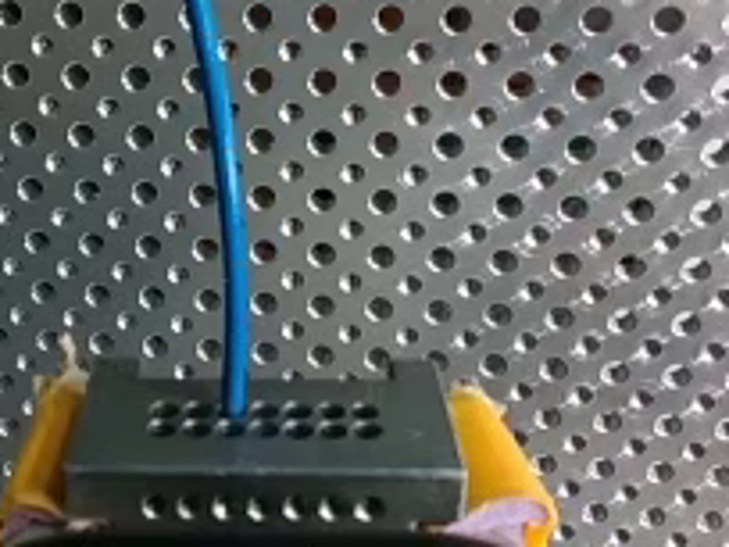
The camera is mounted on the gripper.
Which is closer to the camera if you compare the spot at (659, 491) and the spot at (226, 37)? spot at (226, 37)
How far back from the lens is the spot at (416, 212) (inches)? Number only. 14.0
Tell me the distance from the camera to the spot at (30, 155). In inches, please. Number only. 13.9
